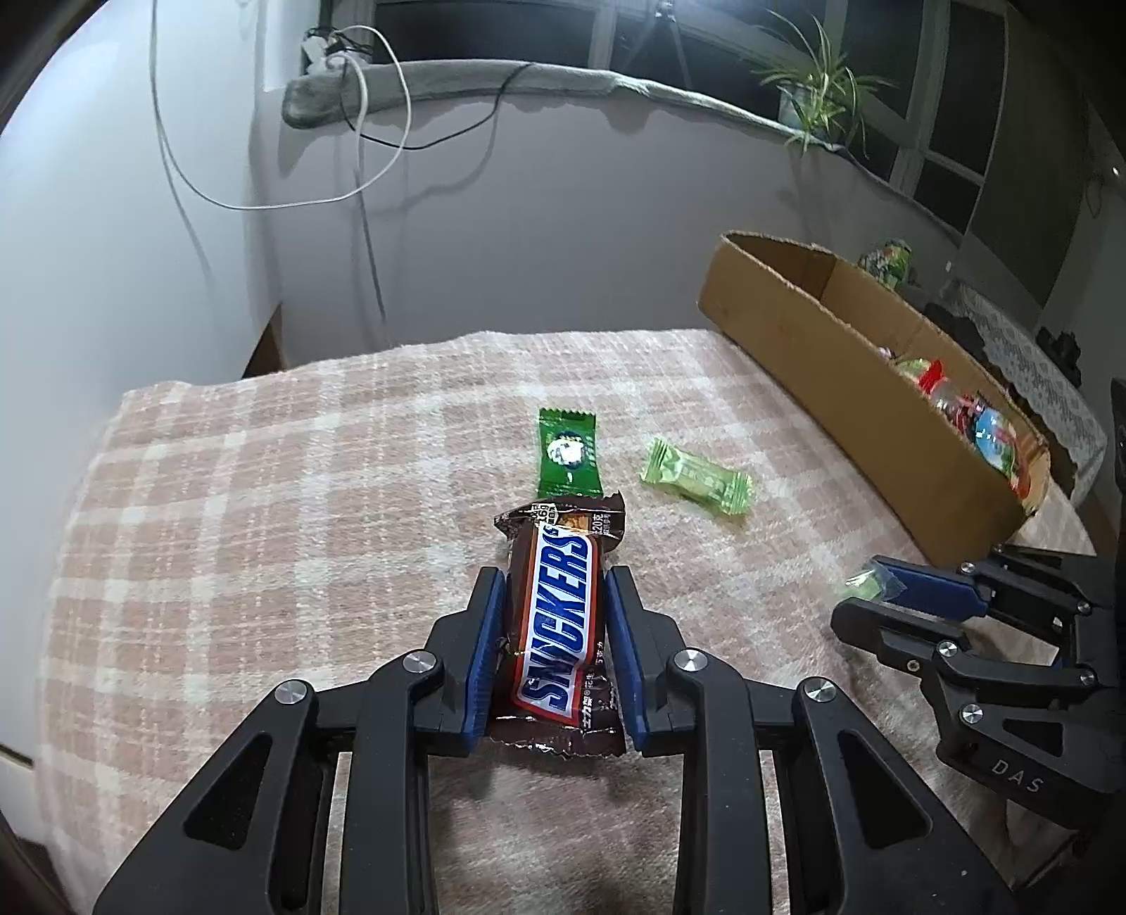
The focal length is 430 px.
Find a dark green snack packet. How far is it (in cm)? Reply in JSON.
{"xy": [568, 465], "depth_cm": 16.5}
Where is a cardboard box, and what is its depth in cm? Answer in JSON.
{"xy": [807, 312], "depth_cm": 19.0}
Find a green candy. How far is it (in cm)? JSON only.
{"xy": [670, 468], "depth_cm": 17.2}
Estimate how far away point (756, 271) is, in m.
0.214
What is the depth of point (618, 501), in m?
0.134
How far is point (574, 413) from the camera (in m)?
0.184
